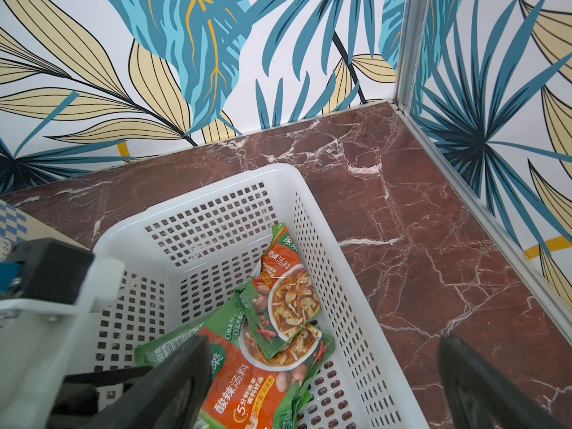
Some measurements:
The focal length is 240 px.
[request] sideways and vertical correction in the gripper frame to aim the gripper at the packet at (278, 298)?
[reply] Aligning the claw with the packet at (278, 298) in the gripper frame takes 59 millimeters left and 154 millimeters down.
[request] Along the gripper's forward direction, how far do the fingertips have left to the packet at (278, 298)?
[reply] Depth-wise, along the approach, the packet at (278, 298) lies in front of the fingers by 174 millimeters.
